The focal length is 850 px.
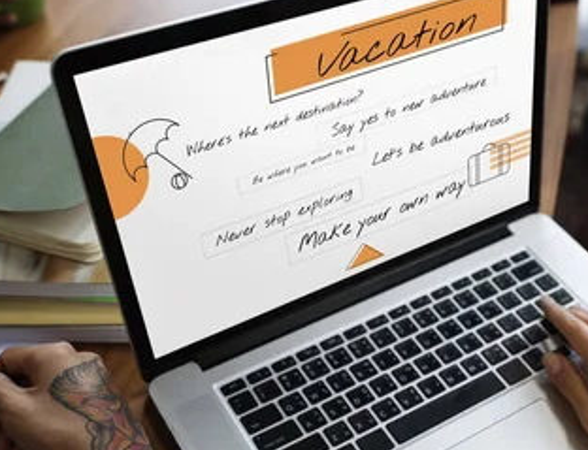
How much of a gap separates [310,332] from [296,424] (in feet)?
0.30

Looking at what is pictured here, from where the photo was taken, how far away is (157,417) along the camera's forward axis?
2.22 ft

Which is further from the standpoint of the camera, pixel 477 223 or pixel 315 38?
pixel 477 223

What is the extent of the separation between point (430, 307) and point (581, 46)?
135cm

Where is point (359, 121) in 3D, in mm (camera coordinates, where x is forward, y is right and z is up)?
(681, 52, 82)

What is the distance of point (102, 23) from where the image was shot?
1.08 m

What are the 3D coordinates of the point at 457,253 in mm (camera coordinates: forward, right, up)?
(781, 151, -26)

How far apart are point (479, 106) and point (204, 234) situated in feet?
0.87

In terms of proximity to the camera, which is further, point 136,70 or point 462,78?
point 462,78

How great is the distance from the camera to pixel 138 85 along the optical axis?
1.92 feet

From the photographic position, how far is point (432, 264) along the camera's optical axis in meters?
0.77

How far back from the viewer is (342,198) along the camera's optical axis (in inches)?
27.6

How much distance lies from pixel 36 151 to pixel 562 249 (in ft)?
1.62

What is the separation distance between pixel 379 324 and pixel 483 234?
15 cm

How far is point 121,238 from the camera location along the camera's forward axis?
0.62 meters

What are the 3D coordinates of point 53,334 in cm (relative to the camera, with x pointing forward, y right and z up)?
(72, -20, -9)

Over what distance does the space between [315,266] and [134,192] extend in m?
0.18

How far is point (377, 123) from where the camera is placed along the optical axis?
0.69m

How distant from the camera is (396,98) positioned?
69 cm

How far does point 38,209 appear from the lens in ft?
2.38

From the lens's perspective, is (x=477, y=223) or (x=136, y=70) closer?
(x=136, y=70)
